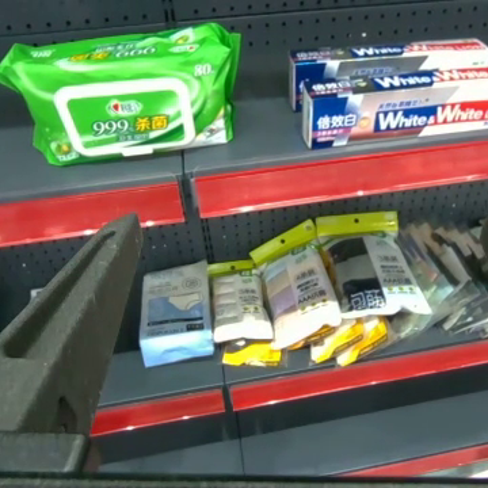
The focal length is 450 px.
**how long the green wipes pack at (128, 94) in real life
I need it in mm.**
~180 mm.

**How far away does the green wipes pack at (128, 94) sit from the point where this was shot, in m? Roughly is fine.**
~0.38 m.

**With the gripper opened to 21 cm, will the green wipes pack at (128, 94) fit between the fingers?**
Yes.

